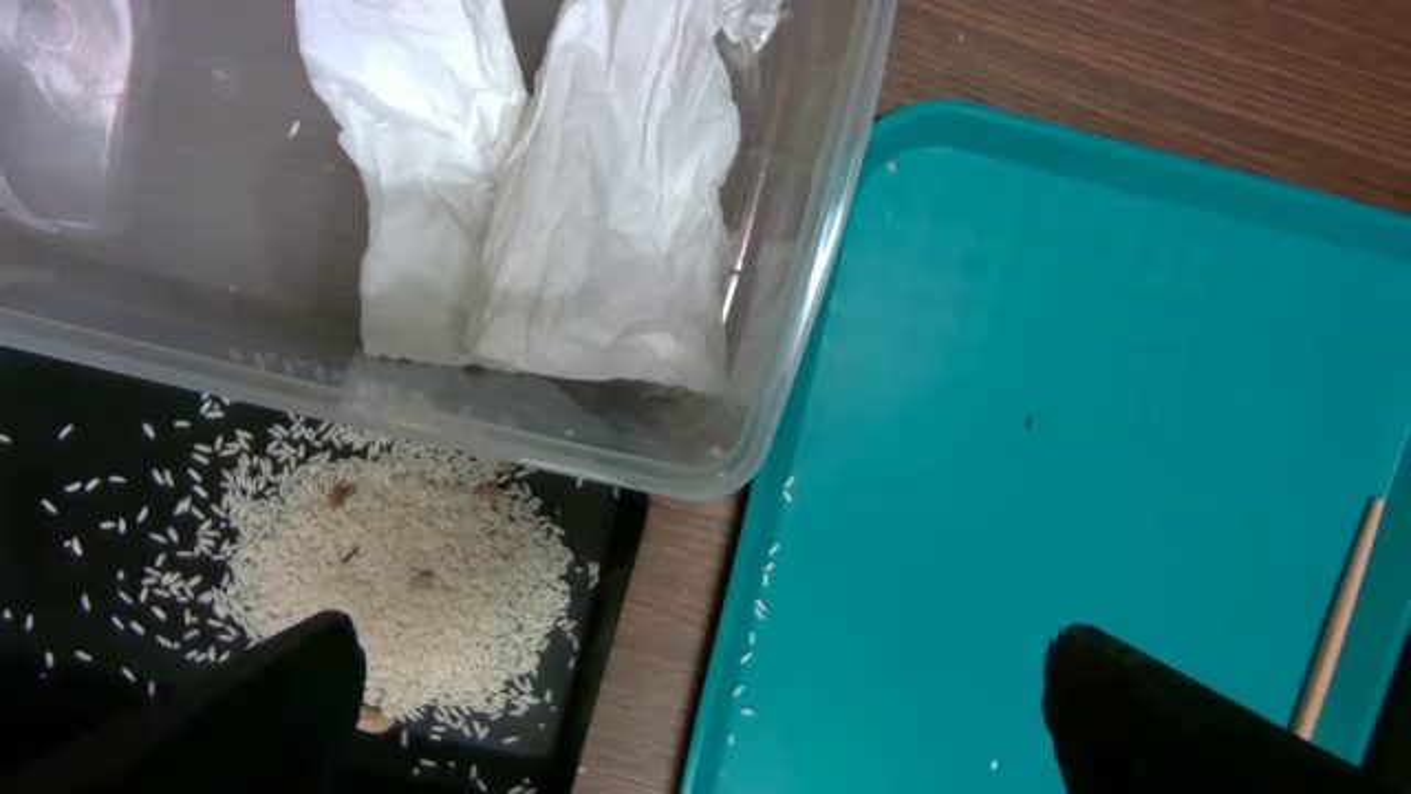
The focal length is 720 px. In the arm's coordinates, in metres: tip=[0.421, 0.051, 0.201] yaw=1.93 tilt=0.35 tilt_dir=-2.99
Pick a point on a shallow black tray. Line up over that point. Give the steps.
Shallow black tray: at (56, 395)
Going straight down, the gripper lands at: (674, 480)
Gap right in the picture ≈ -0.239 m
Gap up in the picture ≈ 0.012 m
Picture right, in the arm's axes = (cos(yaw), sin(yaw)) = (cos(1.93), sin(1.93)) = (-0.352, 0.936)
Picture up, in the arm's axes = (-sin(yaw), cos(yaw)) = (-0.936, -0.352)
Move = gap right × picture right + gap up × picture up = -0.239 × (-0.352, 0.936) + 0.012 × (-0.936, -0.352) = (0.073, -0.228) m
Goal = tip + move = (0.421, 0.051) + (0.073, -0.228) = (0.494, -0.177) m
Length of the move = √(0.073² + (-0.228)²) = 0.239 m
Lined up to begin with (within 0.02 m)? 0.239 ≥ 0.02, so no
